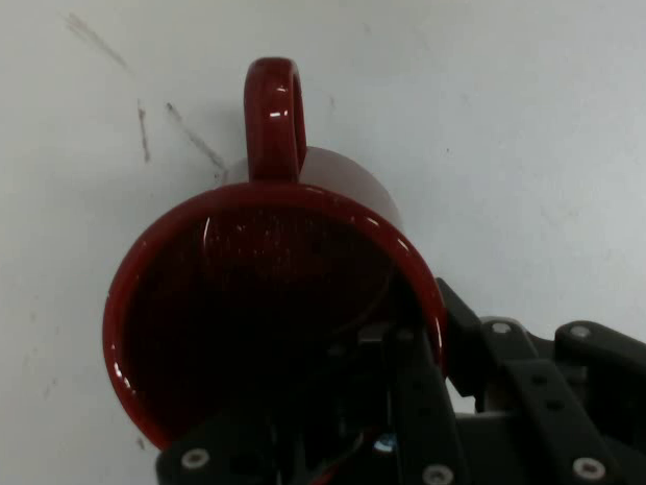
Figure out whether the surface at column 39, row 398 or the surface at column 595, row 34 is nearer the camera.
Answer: the surface at column 595, row 34
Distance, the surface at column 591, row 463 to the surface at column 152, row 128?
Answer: around 0.255 m
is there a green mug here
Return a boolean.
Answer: false
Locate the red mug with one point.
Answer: column 270, row 305
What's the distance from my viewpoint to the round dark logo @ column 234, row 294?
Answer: not in view
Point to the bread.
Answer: no bread in this image
